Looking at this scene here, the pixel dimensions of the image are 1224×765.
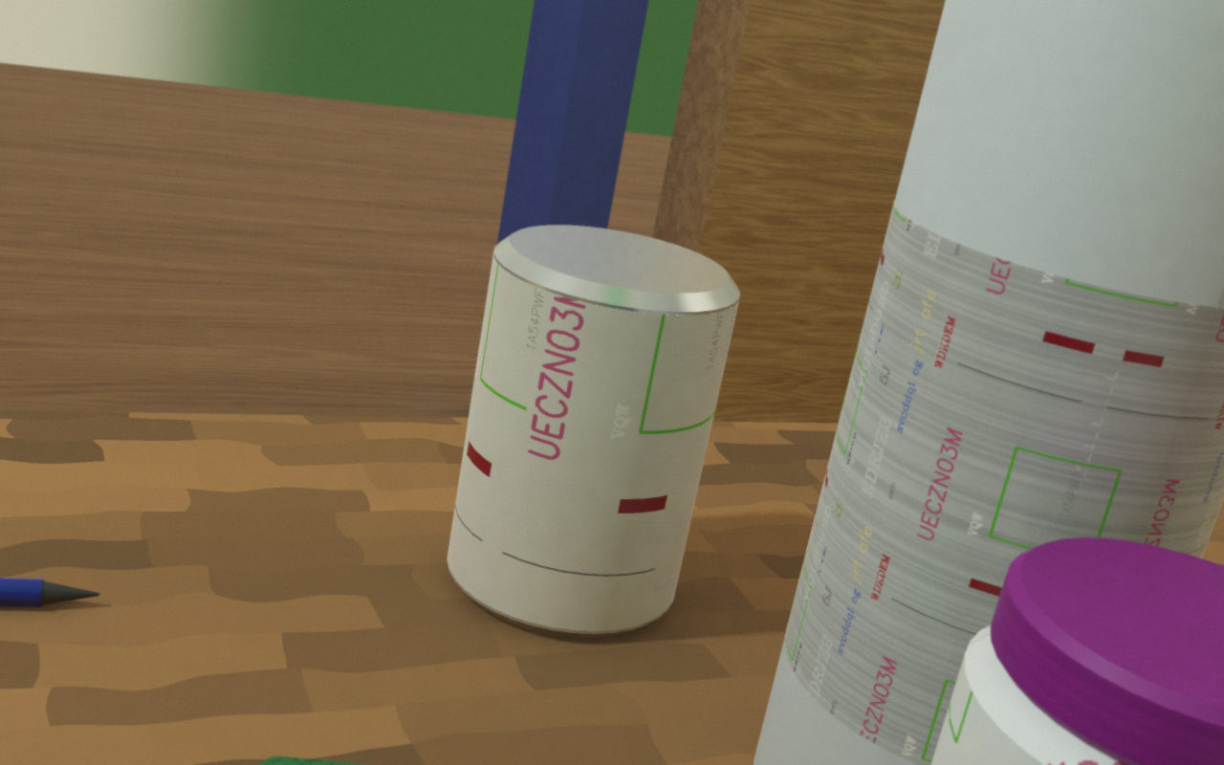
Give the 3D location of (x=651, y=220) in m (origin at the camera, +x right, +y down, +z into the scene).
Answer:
(0.110, -0.450, 3.776)

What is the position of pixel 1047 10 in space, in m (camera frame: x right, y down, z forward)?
(0.083, -0.071, 0.260)

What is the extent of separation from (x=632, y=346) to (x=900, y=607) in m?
0.110

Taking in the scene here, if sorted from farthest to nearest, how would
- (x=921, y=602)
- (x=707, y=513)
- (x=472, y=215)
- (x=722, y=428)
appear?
(x=472, y=215) → (x=722, y=428) → (x=707, y=513) → (x=921, y=602)

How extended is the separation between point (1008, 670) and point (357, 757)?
17.2 centimetres

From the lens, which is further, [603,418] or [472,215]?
[472,215]

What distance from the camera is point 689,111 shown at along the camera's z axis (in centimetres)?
186.8

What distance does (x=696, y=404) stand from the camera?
392mm

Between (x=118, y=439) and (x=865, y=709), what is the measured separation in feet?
0.960

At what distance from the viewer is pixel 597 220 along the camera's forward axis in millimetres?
1988

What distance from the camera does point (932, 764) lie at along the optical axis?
0.258 metres

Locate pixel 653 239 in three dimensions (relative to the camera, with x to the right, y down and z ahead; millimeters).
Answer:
(13, -45, 430)

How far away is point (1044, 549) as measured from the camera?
0.254 m

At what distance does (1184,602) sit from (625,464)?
0.572ft

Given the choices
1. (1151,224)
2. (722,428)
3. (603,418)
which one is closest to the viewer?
(1151,224)

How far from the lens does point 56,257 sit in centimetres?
257.6

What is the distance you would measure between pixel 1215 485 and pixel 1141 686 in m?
0.094

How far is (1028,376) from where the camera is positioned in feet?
0.901

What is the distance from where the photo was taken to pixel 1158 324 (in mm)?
266

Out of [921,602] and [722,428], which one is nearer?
[921,602]

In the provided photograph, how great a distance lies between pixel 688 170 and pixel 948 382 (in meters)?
1.611

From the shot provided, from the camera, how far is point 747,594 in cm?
45.5
